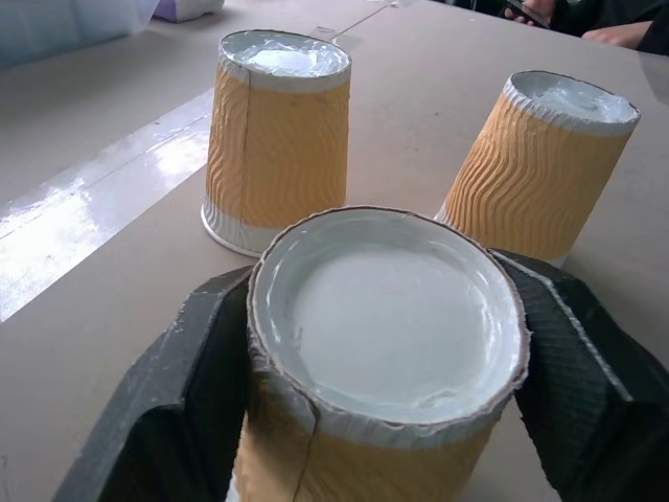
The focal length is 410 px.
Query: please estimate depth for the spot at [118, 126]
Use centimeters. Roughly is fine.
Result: 27 cm, roughly.
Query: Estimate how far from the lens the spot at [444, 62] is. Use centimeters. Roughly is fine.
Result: 43 cm.
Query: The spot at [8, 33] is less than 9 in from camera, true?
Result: no
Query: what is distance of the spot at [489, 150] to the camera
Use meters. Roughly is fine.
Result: Roughly 0.19 m.
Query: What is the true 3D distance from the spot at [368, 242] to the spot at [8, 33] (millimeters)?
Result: Around 339 mm.
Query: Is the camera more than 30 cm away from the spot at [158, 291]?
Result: no
